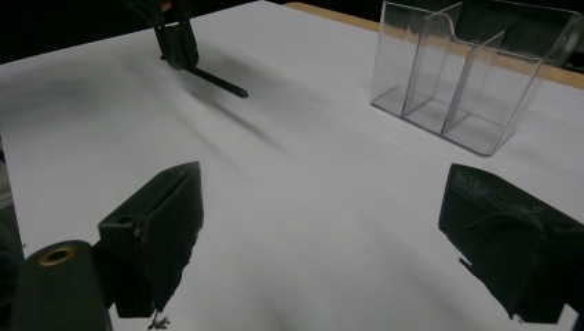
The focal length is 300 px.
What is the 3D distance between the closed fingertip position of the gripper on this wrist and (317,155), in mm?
154

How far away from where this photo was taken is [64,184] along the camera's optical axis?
0.252 metres

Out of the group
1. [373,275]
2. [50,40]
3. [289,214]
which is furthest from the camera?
[50,40]

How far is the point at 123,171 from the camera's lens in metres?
0.260

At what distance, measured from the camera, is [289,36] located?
1.594 ft

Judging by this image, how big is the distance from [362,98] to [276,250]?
0.209m

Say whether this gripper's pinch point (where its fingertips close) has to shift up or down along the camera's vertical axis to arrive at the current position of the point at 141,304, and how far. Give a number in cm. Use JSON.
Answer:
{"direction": "down", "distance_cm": 2.5}

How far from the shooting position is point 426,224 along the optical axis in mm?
206

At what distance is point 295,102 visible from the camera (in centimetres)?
33.3

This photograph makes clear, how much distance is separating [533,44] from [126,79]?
44.4cm

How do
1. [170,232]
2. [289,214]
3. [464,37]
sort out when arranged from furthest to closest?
[464,37] → [289,214] → [170,232]

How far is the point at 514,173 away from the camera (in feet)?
0.779

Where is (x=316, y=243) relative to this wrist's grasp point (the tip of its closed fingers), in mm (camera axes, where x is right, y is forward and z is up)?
(7, 86, -45)

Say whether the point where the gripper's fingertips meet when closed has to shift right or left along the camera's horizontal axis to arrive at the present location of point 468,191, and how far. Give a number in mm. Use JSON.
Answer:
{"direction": "right", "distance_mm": 39}

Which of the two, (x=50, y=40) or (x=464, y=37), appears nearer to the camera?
(x=464, y=37)

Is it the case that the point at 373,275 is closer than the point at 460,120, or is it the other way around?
the point at 373,275

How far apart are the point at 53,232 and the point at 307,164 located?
198 mm

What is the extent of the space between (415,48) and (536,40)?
91mm

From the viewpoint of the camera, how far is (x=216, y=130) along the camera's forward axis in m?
0.300

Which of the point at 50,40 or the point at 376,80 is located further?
the point at 50,40

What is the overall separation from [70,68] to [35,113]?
12.6 centimetres

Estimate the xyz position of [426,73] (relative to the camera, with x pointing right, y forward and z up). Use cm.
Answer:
(11.6, 25.7, 7.9)

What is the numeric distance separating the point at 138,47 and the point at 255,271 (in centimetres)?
44.8

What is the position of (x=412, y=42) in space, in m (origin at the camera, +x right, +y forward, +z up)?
(0.103, 0.253, 0.104)

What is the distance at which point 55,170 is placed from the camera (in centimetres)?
26.7

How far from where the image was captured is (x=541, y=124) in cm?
28.1

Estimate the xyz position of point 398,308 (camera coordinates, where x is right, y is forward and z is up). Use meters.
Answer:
(0.059, 0.165, -0.079)
